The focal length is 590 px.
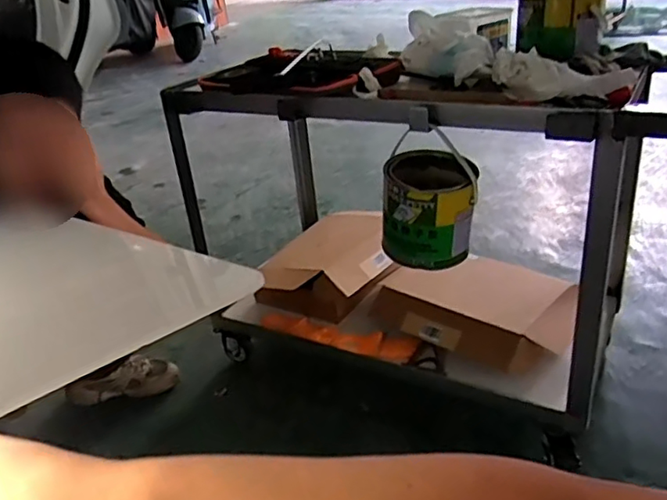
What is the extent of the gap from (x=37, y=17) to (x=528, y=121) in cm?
105.3

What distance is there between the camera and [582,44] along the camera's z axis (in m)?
1.005

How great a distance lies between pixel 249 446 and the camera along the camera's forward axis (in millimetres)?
1359

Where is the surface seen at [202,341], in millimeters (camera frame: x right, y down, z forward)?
(-326, 226, 1480)

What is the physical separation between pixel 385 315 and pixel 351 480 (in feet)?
3.342

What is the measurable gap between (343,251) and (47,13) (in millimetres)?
825

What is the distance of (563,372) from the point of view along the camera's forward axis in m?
1.075

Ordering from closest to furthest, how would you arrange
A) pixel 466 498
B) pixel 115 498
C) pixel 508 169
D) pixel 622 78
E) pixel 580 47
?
pixel 115 498 < pixel 466 498 < pixel 622 78 < pixel 580 47 < pixel 508 169

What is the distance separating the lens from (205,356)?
1.468 m

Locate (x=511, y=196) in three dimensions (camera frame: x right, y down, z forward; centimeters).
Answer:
(67.2, -20.3, 219.3)

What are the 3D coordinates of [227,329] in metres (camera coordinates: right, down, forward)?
(-0.259, 0.196, 1.463)

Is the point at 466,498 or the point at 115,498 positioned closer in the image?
the point at 115,498

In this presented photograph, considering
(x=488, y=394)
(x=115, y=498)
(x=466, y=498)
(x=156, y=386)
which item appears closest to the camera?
(x=115, y=498)

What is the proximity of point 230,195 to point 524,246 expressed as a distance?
1.192m

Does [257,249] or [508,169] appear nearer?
[257,249]

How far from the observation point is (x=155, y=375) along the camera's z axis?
4.656 ft

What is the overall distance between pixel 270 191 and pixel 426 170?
137.1 cm

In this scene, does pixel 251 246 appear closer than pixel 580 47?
No

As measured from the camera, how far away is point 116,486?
0.913 feet

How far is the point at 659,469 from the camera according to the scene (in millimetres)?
1151

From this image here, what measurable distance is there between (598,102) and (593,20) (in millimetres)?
221

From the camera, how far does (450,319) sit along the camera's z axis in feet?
4.019

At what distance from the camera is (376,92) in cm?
104.2
